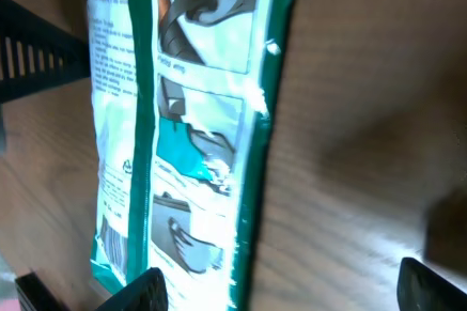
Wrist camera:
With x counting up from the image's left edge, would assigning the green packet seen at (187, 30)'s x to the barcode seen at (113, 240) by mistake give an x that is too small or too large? too large
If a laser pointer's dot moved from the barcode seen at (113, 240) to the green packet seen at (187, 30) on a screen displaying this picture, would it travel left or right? right
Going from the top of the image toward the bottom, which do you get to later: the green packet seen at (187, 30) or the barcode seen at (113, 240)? the barcode
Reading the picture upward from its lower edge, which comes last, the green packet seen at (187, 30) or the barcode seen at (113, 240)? the green packet
